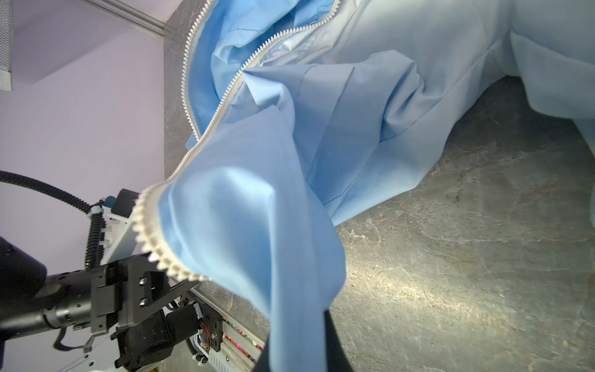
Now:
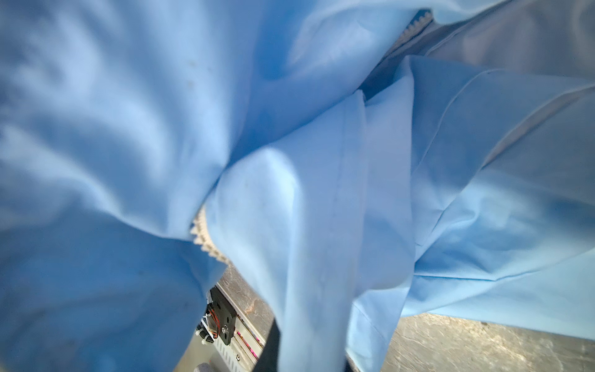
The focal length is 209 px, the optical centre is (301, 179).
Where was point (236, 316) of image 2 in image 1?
[223, 320]
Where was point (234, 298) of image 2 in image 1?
[219, 303]
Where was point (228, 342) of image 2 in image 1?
[218, 349]
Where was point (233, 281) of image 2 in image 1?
[216, 288]
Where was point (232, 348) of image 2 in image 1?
[222, 352]
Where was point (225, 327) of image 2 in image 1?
[214, 333]
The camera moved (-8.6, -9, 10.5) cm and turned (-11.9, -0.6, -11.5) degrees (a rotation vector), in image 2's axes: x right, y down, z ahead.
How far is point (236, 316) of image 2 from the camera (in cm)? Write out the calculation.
Match in image 1: (223, 320)
Lens distortion: small, but non-square pixels can throw off triangulation
Depth by eye ≈ 38.4 cm
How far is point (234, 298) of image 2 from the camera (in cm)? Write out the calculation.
Match in image 1: (219, 303)
Lens distortion: small, but non-square pixels can throw off triangulation
Depth by eye ≈ 38.2 cm
